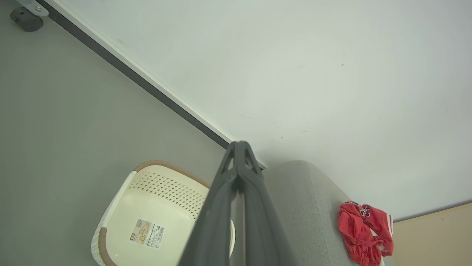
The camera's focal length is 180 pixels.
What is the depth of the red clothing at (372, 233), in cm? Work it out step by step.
True span ≈ 14.6 cm
Edge pixels: (343, 233), (392, 233)
Apparent span = 392 − 343 = 49 px
Distance from the camera = focal length × true span / apparent span = 180 × 14.6 / 49 = 53.6 cm
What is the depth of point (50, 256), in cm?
31.6
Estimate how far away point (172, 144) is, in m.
0.652
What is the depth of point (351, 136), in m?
0.760
